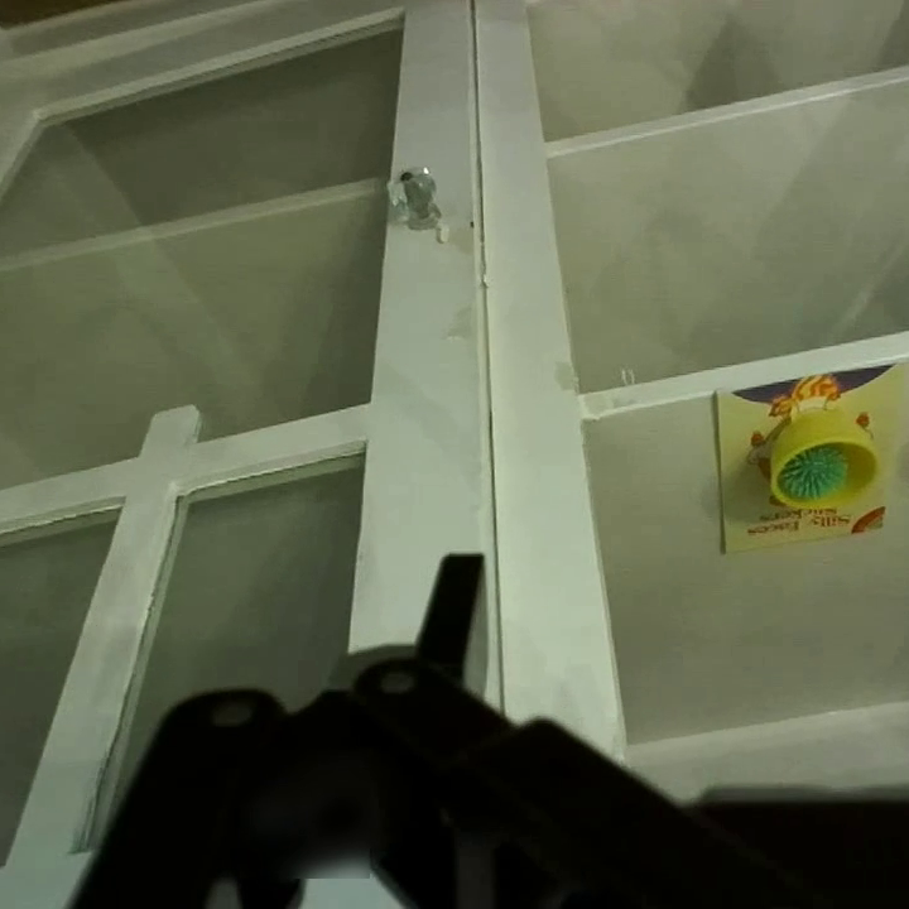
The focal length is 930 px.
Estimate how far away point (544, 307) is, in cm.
53.1
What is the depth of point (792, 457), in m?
0.497
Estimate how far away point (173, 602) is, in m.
0.438
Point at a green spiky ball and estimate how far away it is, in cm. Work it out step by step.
Pixel: (816, 471)
Opposite edges: (780, 490), (845, 457)
Apparent size = √((845 − 780)² + (490 − 457)²) = 73 px
Actual size ≈ 3.9 cm
Distance from the camera = focal length × actual size ÷ apparent size = 930 × 3.9 ÷ 73 = 49.7 cm
